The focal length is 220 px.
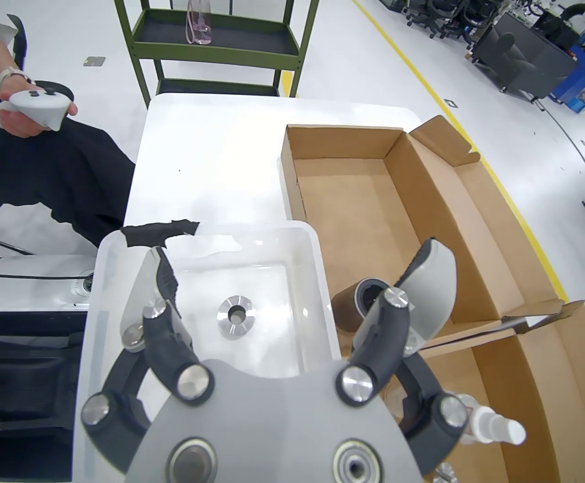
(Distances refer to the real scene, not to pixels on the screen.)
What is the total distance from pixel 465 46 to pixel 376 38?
1771mm

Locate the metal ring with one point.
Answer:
(236, 317)

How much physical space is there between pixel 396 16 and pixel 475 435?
436.9cm

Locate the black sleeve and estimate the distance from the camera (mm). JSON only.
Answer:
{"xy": [354, 306], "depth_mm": 219}

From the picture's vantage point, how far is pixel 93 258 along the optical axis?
511mm

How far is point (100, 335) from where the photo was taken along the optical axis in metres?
0.16

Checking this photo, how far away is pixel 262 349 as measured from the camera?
251 mm

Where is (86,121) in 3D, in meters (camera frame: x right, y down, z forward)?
(-1.045, -0.580, 1.076)

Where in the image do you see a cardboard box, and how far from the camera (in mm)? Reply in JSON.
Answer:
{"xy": [348, 197], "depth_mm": 362}

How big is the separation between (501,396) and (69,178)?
2.322 feet

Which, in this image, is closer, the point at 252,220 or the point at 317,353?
the point at 317,353

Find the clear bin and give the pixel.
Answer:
(325,292)

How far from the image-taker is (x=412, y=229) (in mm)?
353

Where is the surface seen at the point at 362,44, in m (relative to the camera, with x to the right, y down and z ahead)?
(0.766, -1.892, 2.089)

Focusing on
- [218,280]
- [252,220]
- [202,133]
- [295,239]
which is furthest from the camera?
[202,133]

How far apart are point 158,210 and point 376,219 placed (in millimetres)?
332

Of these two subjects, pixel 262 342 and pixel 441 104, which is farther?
pixel 441 104

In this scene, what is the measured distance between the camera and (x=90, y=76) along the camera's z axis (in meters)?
1.23

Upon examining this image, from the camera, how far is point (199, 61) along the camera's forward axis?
31.55 inches

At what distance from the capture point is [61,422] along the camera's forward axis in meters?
0.41

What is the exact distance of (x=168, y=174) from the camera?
0.34 m
